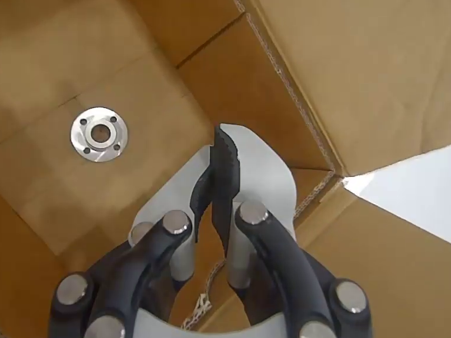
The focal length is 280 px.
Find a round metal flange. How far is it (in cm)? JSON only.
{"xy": [98, 131], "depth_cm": 29.5}
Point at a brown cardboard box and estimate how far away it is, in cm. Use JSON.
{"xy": [312, 12], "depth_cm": 18.4}
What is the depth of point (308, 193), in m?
0.23
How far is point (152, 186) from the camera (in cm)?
32.0
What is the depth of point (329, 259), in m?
0.19
